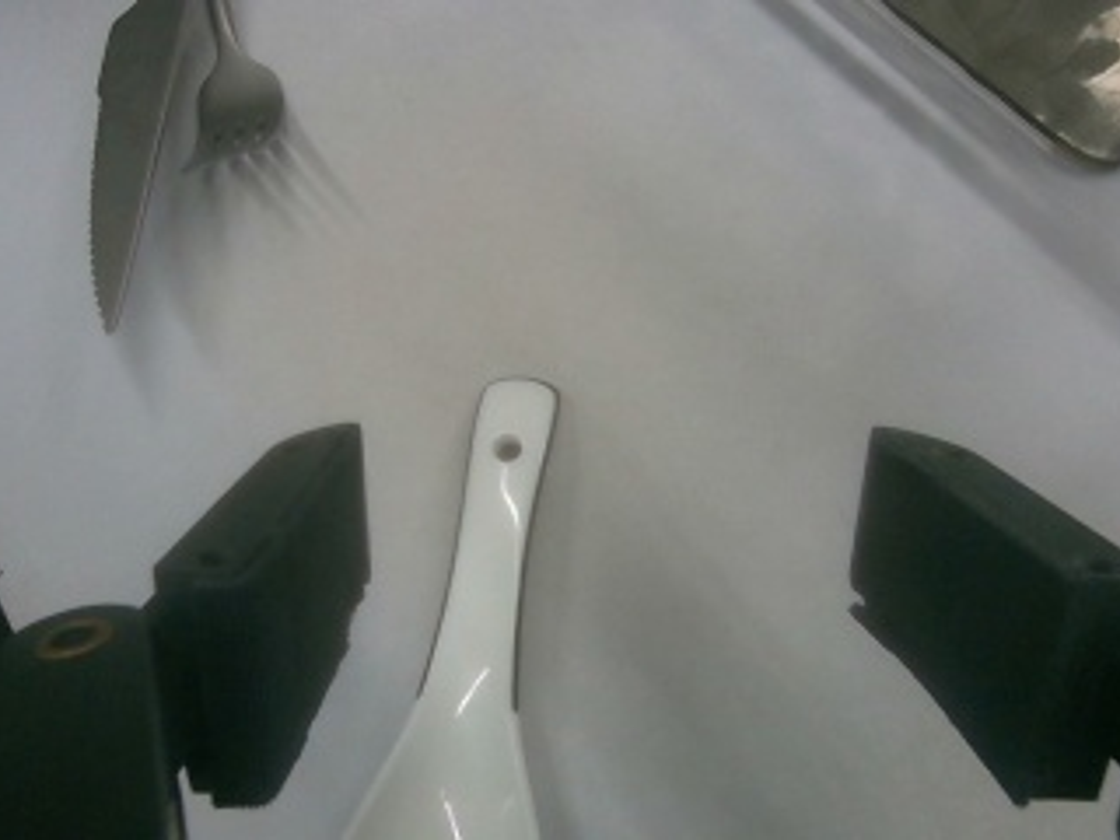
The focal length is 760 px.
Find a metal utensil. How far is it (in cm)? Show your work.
Position in the image: (239, 96)
Edges: (204, 83), (281, 93)
Size in pixels = sqrt((281 - 204)**2 + (93 - 83)**2) = 78 px
Physical size ~ 2.2 cm
Distance = focal length * physical size / size in pixels = 760 * 2.2 / 78 = 21.4 cm
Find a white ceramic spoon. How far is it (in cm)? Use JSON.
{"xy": [453, 792], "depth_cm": 13.6}
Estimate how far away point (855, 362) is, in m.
0.170
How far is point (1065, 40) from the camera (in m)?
0.185
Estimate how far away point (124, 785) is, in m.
0.049
